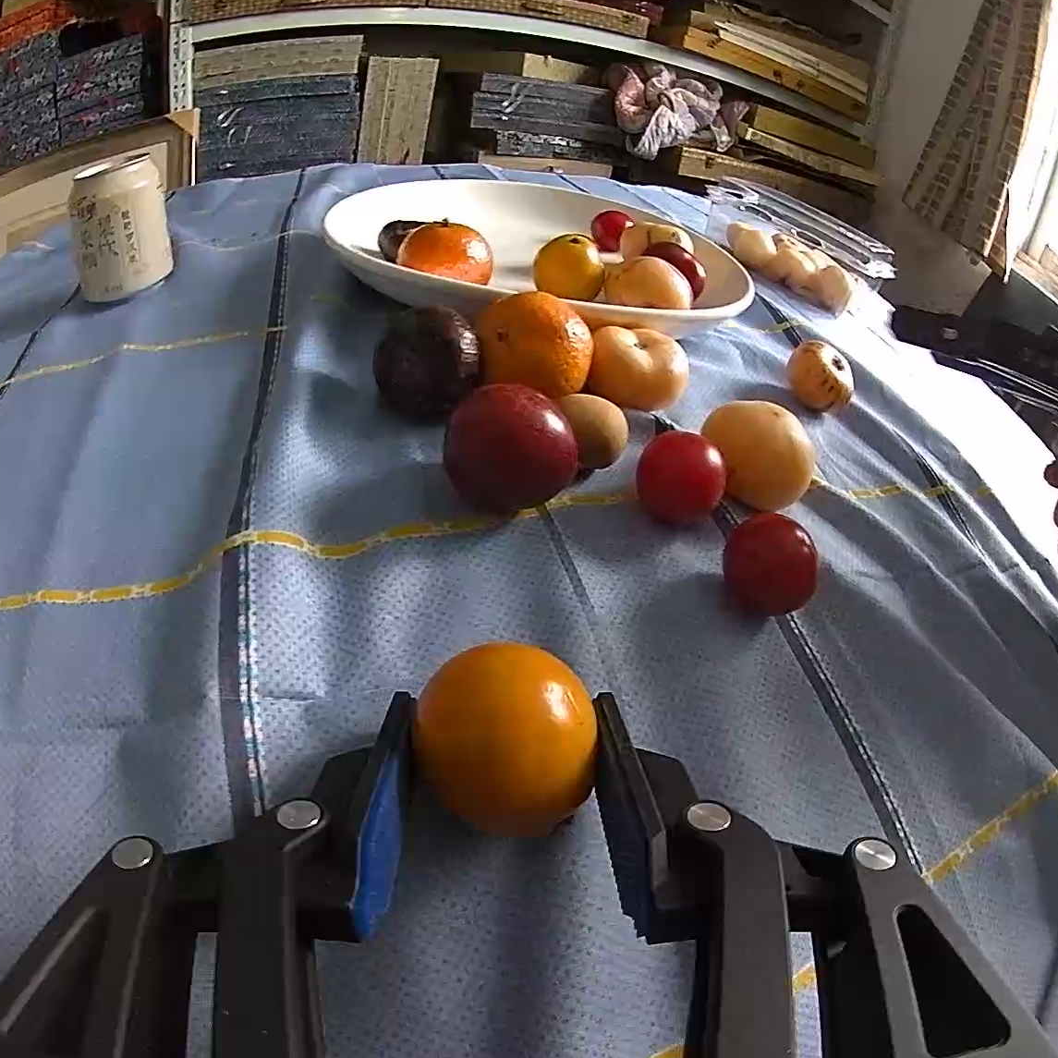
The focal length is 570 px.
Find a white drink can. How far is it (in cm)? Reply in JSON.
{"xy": [119, 227], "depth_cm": 23.0}
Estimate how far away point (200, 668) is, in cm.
12.8
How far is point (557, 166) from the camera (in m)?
1.16
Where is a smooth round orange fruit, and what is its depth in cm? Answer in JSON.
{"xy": [505, 737], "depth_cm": 9.3}
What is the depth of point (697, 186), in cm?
117.2
